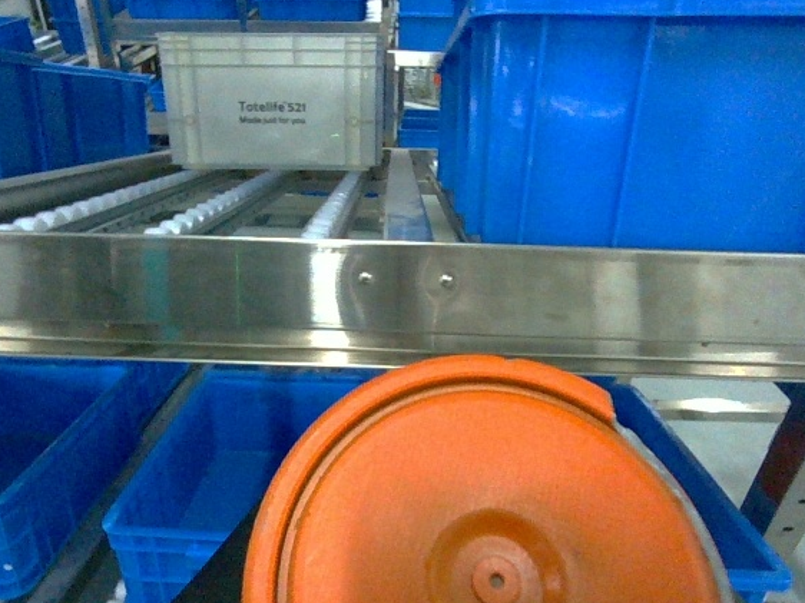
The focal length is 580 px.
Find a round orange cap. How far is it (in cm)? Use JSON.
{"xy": [492, 532], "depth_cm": 6.9}
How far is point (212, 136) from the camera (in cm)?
100.3
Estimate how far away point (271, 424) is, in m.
1.065
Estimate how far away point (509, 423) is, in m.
0.067
